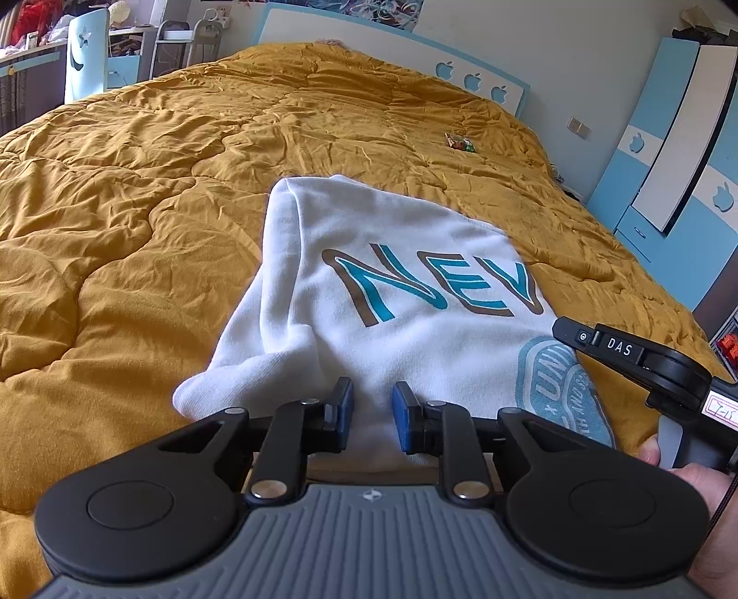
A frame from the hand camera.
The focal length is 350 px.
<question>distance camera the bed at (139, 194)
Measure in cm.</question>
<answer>Approx. 25.8 centimetres</answer>
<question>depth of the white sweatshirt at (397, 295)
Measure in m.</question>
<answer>Approx. 0.221 metres</answer>
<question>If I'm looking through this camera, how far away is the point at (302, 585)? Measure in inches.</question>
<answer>Approx. 1.5 inches</answer>
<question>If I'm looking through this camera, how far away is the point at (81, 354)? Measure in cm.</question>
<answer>Approx. 11.6 centimetres</answer>
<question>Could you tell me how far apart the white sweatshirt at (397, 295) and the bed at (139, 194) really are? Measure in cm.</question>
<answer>Approx. 25.8 centimetres</answer>
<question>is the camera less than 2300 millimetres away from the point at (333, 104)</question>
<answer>Yep</answer>
